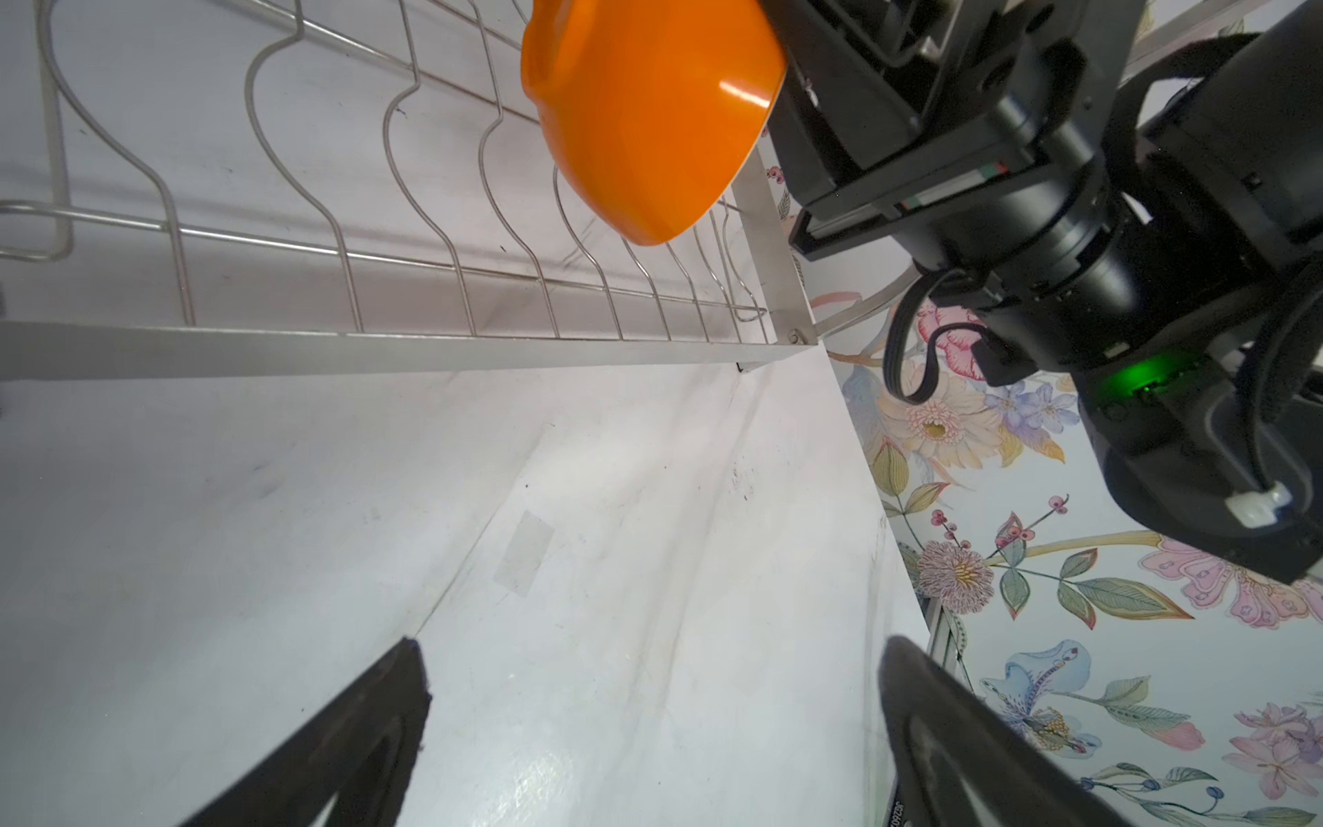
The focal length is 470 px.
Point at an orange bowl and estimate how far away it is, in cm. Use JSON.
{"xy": [650, 81], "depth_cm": 13.5}
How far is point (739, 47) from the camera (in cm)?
13.2
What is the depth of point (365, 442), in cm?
17.4
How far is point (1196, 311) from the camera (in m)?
0.163
